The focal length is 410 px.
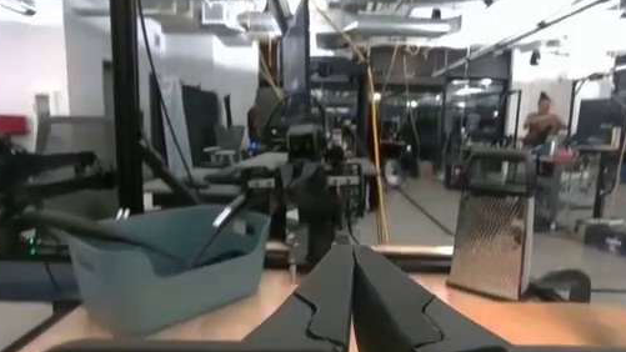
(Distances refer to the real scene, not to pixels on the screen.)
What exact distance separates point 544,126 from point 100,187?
218.20 inches

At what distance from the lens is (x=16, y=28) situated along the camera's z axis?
16.907 feet

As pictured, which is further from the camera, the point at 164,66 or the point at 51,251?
the point at 164,66

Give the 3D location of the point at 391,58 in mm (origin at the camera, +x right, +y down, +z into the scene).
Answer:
(1190, -1773, 6157)

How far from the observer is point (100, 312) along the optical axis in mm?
516

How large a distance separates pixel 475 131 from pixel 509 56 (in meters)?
1.129

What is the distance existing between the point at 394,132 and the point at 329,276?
6443mm

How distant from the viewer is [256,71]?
19.218 feet

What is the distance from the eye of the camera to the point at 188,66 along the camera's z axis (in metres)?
5.776

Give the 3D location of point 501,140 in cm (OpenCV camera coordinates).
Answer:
(274.0, -51.3, 584.6)

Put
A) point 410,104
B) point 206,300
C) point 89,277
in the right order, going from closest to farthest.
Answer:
point 89,277 → point 206,300 → point 410,104

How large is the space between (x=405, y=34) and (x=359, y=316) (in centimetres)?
603.1

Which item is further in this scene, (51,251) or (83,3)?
(83,3)

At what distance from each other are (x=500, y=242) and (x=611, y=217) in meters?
4.828

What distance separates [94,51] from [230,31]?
5.923ft

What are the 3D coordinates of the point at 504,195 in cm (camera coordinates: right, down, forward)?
(31.2, 3.2, 65.2)

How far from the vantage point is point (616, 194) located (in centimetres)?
476.9

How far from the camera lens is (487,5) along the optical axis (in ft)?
16.475

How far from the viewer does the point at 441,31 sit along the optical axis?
18.427 ft

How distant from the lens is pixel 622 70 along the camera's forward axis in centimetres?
506.0

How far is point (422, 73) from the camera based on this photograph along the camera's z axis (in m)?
6.116

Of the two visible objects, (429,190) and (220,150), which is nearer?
(220,150)

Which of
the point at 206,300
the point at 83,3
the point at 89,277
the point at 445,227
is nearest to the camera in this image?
the point at 89,277
